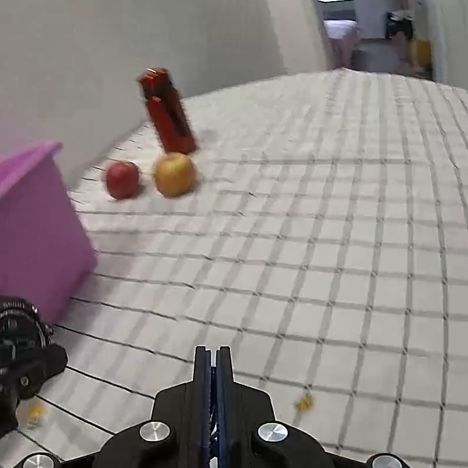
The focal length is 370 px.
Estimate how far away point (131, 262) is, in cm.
49.8
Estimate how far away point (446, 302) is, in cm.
30.1
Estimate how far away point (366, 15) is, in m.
3.985
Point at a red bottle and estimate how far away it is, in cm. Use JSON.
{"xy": [163, 100], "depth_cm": 63.8}
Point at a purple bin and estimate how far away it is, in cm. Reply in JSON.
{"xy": [7, 234], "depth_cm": 35.7}
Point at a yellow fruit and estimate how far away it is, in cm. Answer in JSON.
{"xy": [176, 175], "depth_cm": 56.3}
